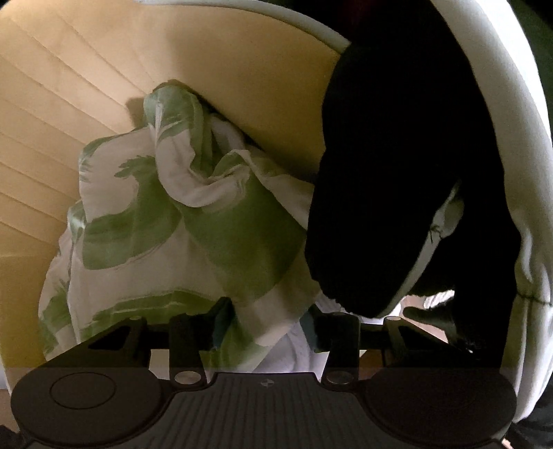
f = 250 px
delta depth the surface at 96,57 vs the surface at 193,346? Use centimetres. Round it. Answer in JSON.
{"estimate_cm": 15}
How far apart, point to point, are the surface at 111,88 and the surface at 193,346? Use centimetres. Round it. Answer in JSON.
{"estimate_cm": 35}
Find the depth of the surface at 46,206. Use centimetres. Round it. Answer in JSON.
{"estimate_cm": 28}
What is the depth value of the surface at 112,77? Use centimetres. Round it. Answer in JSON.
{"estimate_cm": 25}
